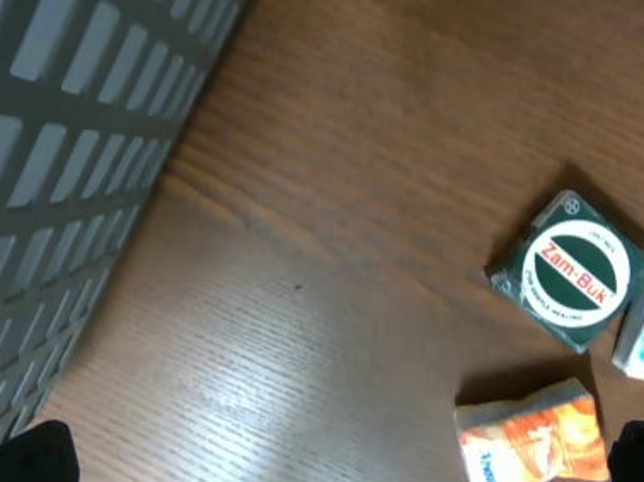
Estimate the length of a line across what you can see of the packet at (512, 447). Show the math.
Physical size ≈ 7.1 cm
Edge pixels: (464, 459), (597, 427)
Apparent size = √((597 − 464)² + (459 − 427)²) = 137 px
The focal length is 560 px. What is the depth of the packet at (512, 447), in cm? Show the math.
Distance from the camera = focal length × physical size ÷ apparent size = 560 × 7.1 ÷ 137 = 29.0 cm
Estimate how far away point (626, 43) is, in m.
0.30
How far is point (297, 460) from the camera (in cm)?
33.7
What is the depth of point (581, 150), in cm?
30.7
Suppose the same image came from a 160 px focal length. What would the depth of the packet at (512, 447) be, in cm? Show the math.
Distance from the camera = focal length × physical size ÷ apparent size = 160 × 7.1 ÷ 137 = 8.3 cm
